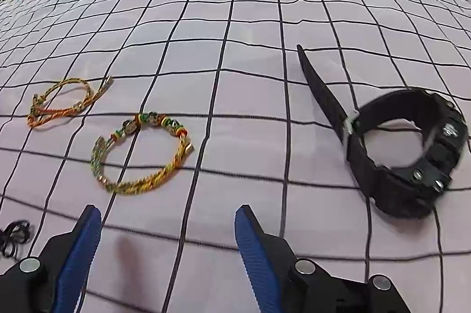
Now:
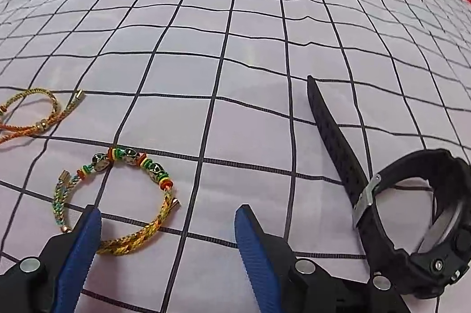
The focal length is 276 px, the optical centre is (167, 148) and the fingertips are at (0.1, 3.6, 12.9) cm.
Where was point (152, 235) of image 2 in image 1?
[170, 171]
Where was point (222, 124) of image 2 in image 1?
[227, 89]
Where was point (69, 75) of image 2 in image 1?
[98, 66]
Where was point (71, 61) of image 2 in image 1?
[98, 55]
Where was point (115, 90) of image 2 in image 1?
[138, 74]
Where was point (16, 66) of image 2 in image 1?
[50, 65]
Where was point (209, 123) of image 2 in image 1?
[215, 89]
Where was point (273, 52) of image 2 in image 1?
[269, 32]
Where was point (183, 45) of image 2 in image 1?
[192, 33]
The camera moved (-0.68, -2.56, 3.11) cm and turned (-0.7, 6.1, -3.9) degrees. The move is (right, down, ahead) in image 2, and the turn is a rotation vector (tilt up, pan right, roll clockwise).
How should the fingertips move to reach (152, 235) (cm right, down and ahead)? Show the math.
In image 1: (170, 171)
Lens distortion: small
With the camera's turn undone = (170, 171) rotated by (0.7, -6.1, 3.9) degrees = (139, 167)
Disparity in y = 167 - 235 = -68 px
Pixels from centre = 167 - 148 = 19 px
Depth = (focal length · move down - pixels from centre · move ahead) / disparity = (276 · (-2.56) - 19 · 3.11) / (-68) = (-706.56 - 59.09) / (-68) = -765.65 / (-68) = 11.3 cm
Right of the camera ≈ -0.7 cm
Down from the camera ≈ 3.7 cm
Offset = (right, down, depth) - fingertips = (-0.7, 3.7, 11.3) - (0.1, 3.6, 12.9) = (-0.8, 0.1, -1.6) cm
Between the fingers? yes
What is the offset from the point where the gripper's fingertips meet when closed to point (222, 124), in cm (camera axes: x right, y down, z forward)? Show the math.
In image 1: (227, 89)
Lens distortion: too large to triangulate
Estimated depth ≈ 14.6 cm
Right of the camera = (x - centre x) · depth / focal length = (222 - 167) · 14.6 / 276 = 2.9 cm
Down from the camera = (y - centre y) · depth / focal length = (124 - 148) · 14.6 / 276 = -1.3 cm
Offset = (right, down, depth) - fingertips = (2.9, -1.3, 14.6) - (0.1, 3.6, 12.9) = (2.8, -4.9, 1.7) cm
Between the fingers? no
